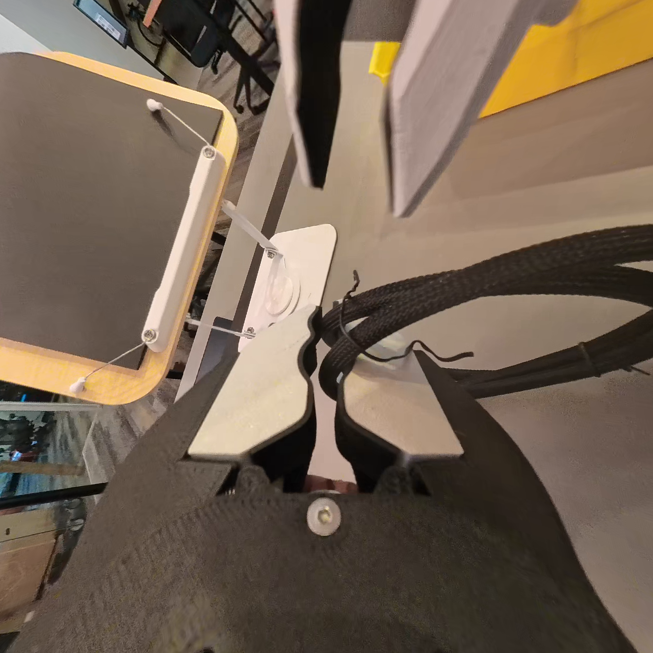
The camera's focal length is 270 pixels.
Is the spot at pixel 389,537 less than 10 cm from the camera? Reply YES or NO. YES
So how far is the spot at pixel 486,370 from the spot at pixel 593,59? 26.9 cm
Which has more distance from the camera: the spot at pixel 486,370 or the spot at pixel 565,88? the spot at pixel 565,88
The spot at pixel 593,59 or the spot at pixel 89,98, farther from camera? the spot at pixel 89,98
